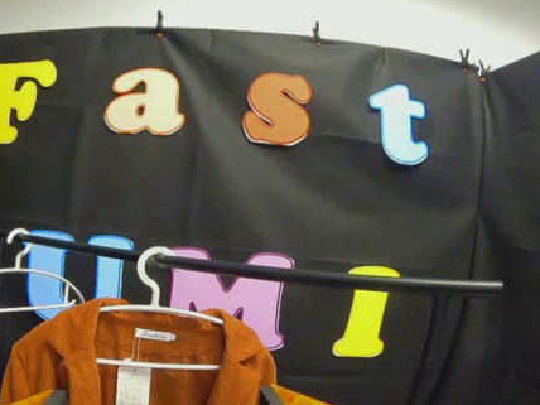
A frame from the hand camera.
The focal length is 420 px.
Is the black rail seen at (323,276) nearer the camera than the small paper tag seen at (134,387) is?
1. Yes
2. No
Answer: 1
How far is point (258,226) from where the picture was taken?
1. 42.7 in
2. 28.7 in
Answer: 1
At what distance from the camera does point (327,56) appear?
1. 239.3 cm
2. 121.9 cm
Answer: 2
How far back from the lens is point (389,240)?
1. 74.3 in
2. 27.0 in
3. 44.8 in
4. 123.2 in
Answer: 3
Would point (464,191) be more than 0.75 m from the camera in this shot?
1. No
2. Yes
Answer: 2
